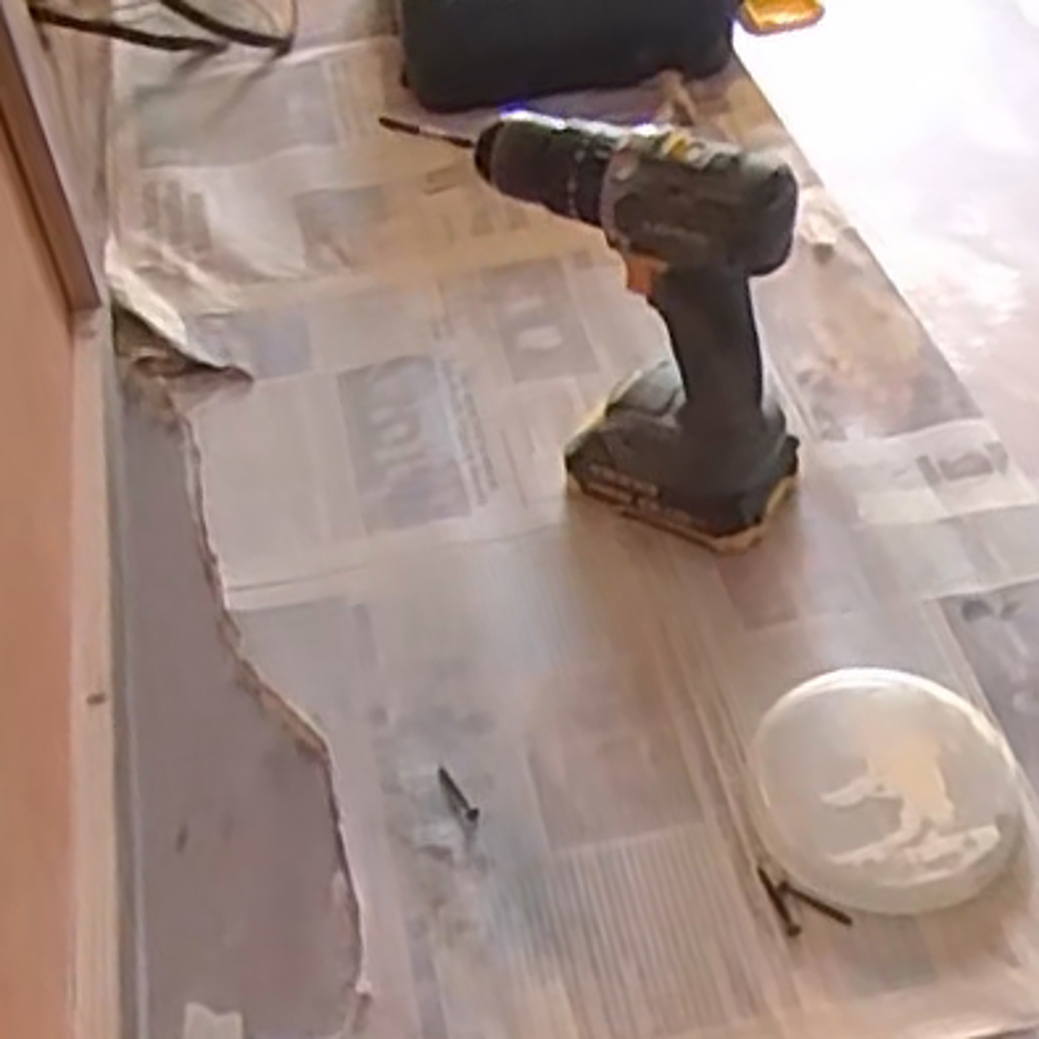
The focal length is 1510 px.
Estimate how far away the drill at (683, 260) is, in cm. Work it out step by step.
Edge pixels: (669, 126), (672, 534)
Physical size: about 21.2 cm
Apparent size = sqrt((672 - 669)^2 + (534 - 126)^2) = 408 px
Distance = focal length * physical size / apparent size = 1510 * 21.2 / 408 = 78.5 cm
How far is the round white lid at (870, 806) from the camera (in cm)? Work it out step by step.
Edge pixels: (751, 791), (1024, 792)
Physical size: about 12.4 cm
Apparent size = sqrt((1024 - 751)^2 + (792 - 791)^2) = 273 px
Distance = focal length * physical size / apparent size = 1510 * 12.4 / 273 = 68.6 cm
